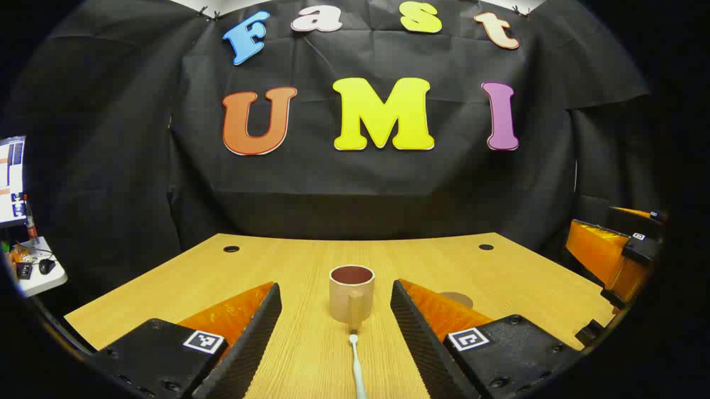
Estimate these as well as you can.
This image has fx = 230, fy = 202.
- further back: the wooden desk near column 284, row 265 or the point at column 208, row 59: The point at column 208, row 59.
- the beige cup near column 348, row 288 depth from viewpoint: 28.6 centimeters.
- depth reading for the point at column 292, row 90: 68.4 centimeters.
